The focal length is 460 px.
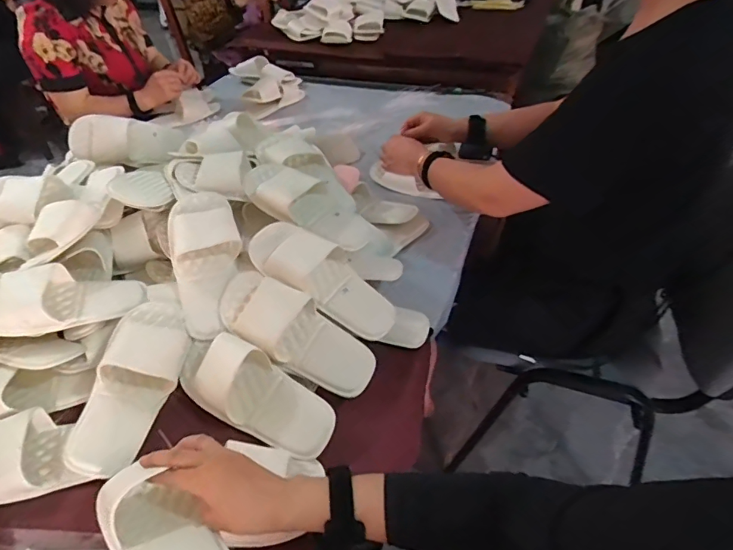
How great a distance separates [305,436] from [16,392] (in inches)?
16.13

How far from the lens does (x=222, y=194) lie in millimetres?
724

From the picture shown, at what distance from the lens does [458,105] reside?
1212 millimetres

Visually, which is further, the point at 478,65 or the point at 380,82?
the point at 380,82

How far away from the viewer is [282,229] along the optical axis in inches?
26.37

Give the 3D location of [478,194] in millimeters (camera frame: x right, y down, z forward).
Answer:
(175, -128, 748)

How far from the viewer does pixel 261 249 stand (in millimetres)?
646

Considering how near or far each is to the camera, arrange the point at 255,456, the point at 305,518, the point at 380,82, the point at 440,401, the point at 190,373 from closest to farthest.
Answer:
the point at 305,518 → the point at 255,456 → the point at 190,373 → the point at 440,401 → the point at 380,82

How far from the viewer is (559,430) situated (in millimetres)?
1226

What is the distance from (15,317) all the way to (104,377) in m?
0.156

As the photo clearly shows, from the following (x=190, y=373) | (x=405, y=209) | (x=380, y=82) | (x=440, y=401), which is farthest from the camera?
(x=380, y=82)

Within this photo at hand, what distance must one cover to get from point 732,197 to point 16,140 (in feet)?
9.210

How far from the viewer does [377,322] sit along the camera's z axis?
659mm

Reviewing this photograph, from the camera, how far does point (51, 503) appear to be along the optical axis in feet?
1.617

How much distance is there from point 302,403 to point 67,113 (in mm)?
1082

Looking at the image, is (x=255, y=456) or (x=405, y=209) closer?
(x=255, y=456)

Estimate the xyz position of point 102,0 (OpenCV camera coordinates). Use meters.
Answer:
(-0.688, -0.714, 1.130)

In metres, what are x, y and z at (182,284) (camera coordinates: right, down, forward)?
(-0.266, 0.014, 0.637)

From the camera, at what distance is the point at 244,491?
410 mm

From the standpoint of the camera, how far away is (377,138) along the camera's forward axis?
1142mm

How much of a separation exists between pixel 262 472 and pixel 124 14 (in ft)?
4.349

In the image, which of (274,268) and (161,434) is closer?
(161,434)

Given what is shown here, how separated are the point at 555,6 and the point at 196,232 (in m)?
1.656
